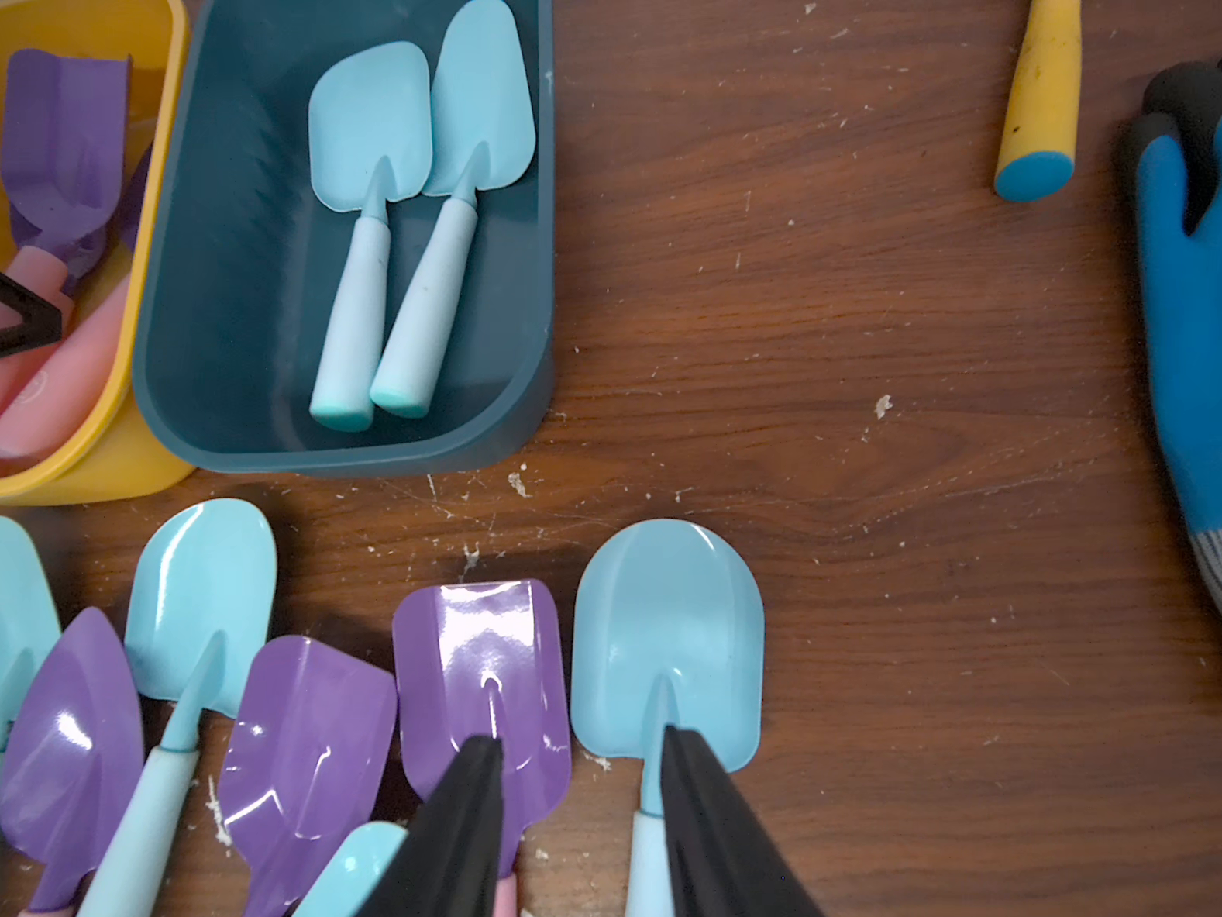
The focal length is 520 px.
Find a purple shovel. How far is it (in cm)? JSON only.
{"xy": [71, 763], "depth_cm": 23.4}
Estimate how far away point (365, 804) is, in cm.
20.4
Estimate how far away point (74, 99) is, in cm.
27.8
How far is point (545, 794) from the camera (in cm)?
20.2
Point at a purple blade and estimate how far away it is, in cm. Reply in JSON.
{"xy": [480, 670], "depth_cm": 21.2}
